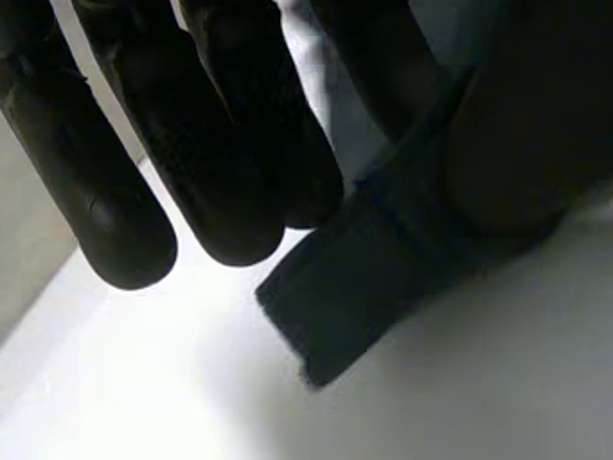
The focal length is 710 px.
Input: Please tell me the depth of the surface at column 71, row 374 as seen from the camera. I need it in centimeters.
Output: 31.1 cm
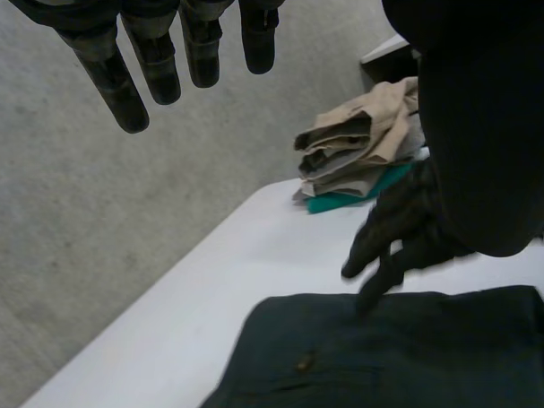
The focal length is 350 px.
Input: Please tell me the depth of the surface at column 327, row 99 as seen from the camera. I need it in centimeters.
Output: 139.2 cm
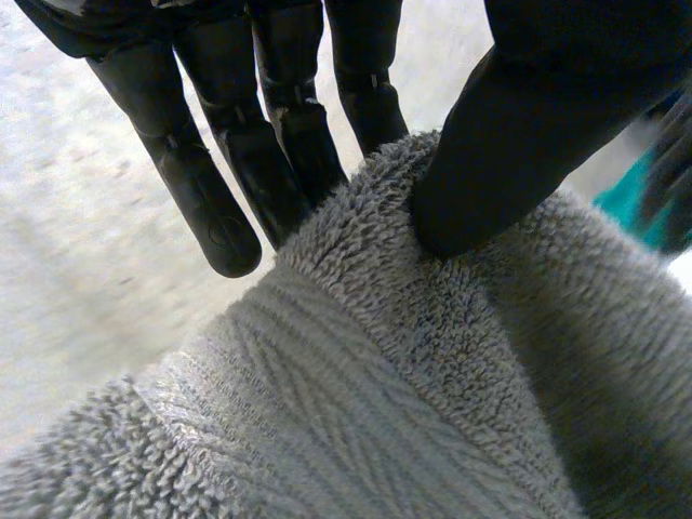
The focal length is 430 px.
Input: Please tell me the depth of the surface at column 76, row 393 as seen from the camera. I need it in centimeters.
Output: 52.0 cm
